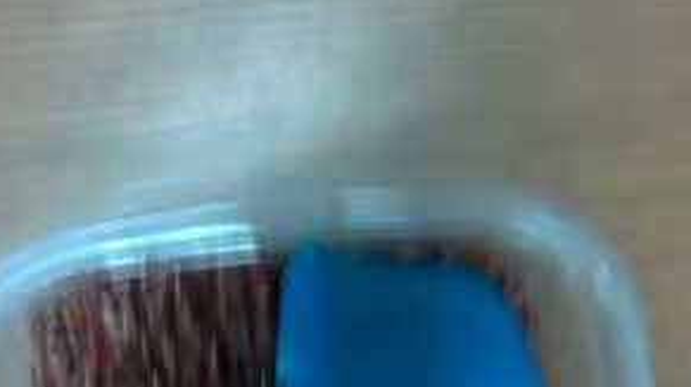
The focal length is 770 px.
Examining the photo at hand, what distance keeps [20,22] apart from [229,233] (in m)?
0.086

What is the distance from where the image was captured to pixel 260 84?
0.233 metres

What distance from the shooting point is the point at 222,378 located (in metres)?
0.196

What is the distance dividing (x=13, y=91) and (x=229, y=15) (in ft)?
0.221

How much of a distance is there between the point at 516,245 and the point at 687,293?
0.189 ft

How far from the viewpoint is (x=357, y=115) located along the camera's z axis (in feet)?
0.769

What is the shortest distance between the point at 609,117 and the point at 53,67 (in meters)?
0.167

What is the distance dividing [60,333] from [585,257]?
15.5cm

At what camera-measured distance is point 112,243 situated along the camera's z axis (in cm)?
23.1

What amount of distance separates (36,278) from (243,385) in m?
0.078

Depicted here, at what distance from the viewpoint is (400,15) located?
235mm

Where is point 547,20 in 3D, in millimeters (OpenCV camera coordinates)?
(61, -52, 237)

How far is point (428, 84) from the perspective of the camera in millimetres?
235

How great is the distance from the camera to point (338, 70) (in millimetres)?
234

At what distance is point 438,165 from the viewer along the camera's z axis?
9.29 inches

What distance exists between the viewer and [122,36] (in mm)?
230

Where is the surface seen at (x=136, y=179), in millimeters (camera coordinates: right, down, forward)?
(-62, -4, 231)

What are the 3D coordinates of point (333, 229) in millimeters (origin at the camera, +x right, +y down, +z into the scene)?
(-4, 11, 235)
